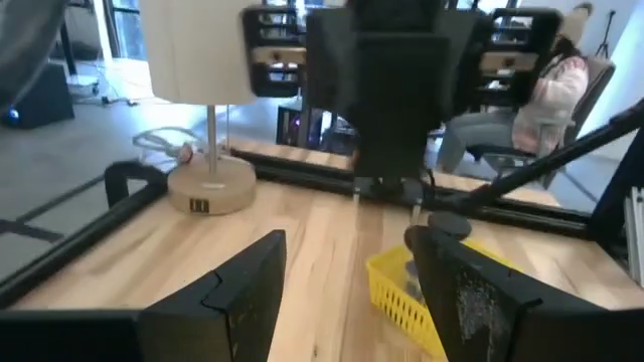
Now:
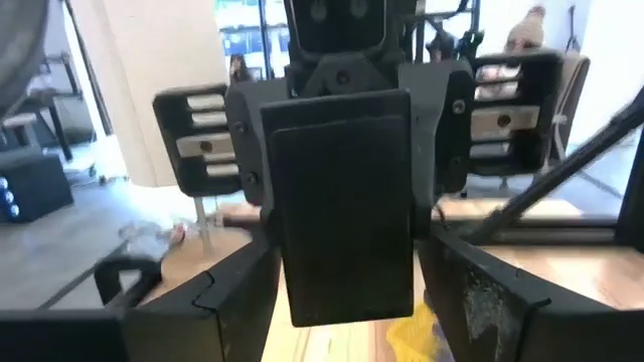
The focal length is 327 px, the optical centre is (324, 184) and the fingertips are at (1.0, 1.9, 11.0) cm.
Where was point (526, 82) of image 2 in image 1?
[533, 35]
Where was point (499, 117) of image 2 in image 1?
[506, 58]
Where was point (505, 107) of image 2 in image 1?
[512, 51]
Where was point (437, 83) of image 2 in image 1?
[464, 27]
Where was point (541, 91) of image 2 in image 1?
[543, 43]
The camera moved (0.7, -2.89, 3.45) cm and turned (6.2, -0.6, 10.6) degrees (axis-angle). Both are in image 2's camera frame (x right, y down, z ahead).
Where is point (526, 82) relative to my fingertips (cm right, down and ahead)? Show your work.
Same point in image 1: (533, 35)
Lens distortion: too large to triangulate
Estimated depth ≈ 14.3 cm
Right of the camera ≈ 9.0 cm
Down from the camera ≈ -4.5 cm
Offset = (right, down, depth) - fingertips = (9.0, -4.5, 14.3) - (1.0, 1.9, 11.0) = (8.0, -6.4, 3.3) cm
Would the fingertips close on that exact spot? no
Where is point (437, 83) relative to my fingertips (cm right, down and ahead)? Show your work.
Same point in image 1: (464, 27)
Lens distortion: small, but the shift is too small to rely on once the turn is undone
Estimated depth ≈ 12.5 cm
Right of the camera = (x - centre x) * depth / focal length = (437 - 324) * 12.5 / 327 = 4.3 cm
Down from the camera = (y - centre y) * depth / focal length = (83 - 184) * 12.5 / 327 = -3.9 cm
Offset = (right, down, depth) - fingertips = (4.3, -3.9, 12.5) - (1.0, 1.9, 11.0) = (3.3, -5.8, 1.5) cm
Would the fingertips close on that exact spot? no
